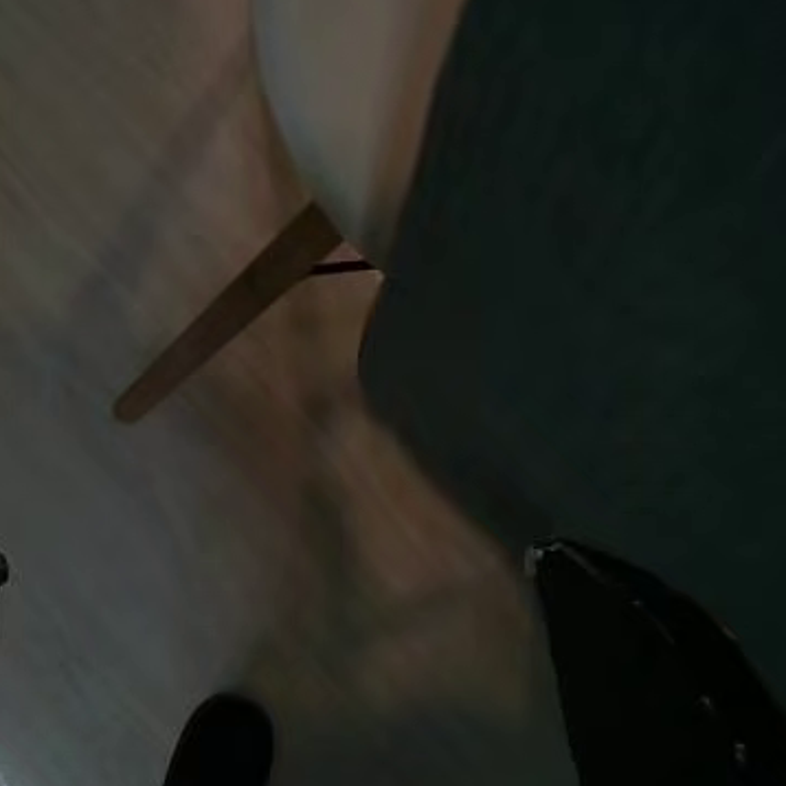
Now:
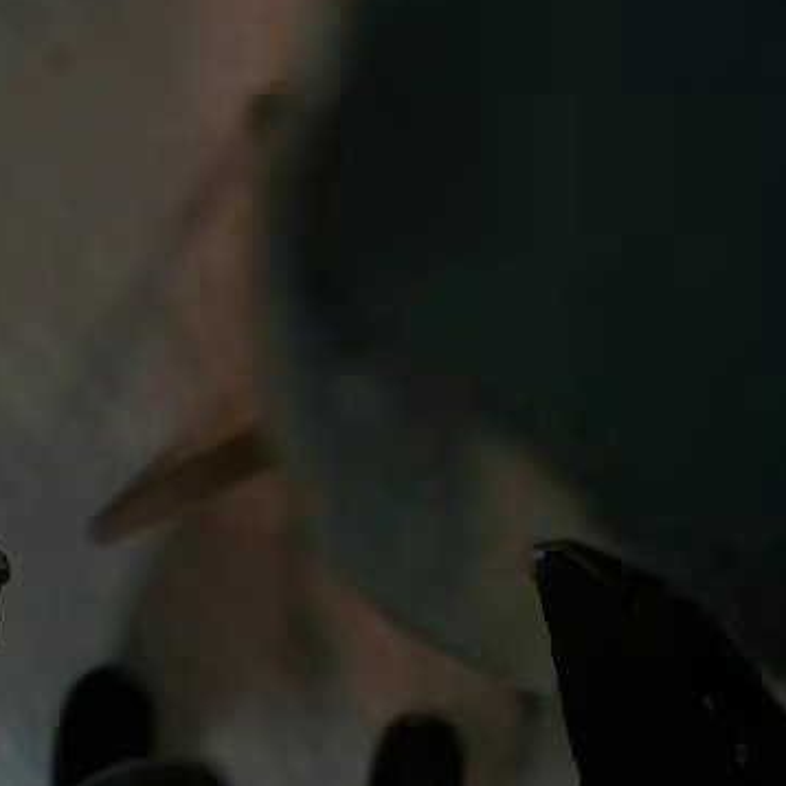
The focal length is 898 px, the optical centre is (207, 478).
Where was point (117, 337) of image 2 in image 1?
[134, 232]
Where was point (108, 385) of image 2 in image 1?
[127, 276]
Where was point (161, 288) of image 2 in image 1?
[176, 187]
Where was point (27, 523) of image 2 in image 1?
[51, 406]
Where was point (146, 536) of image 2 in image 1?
[164, 419]
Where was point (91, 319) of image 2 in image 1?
[109, 215]
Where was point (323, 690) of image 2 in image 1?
[334, 564]
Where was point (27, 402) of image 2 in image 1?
[50, 292]
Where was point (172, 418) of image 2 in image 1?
[187, 308]
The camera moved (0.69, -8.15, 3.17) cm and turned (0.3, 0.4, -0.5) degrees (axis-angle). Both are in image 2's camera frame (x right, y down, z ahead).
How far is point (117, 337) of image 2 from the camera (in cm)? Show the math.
In image 1: (134, 232)
Lens distortion: small
Corrected for the turn = (134, 232) rotated by (-0.3, -0.4, 0.5) degrees = (130, 236)
Disparity in y = 236 − 337 = -101 px
Pixels from centre = 236 − 478 = -242 px
Depth = (focal length × move down − pixels from centre × move ahead) / disparity = (898 × (-8.15) − (-242) × 3.17) / (-101) = (-7318.7 − (-767.14)) / (-101) = -6551.56 / (-101) = 64.9 cm
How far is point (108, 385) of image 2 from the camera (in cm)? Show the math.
In image 1: (127, 276)
Lens distortion: small
Corrected for the turn = (127, 276) rotated by (-0.3, -0.4, 0.5) degrees = (123, 280)
Disparity in y = 280 − 385 = -105 px
Pixels from centre = 280 − 478 = -198 px
Depth = (focal length × move down − pixels from centre × move ahead) / disparity = (898 × (-8.15) − (-198) × 3.17) / (-105) = (-7318.7 − (-627.66)) / (-105) = -6691.04 / (-105) = 63.7 cm
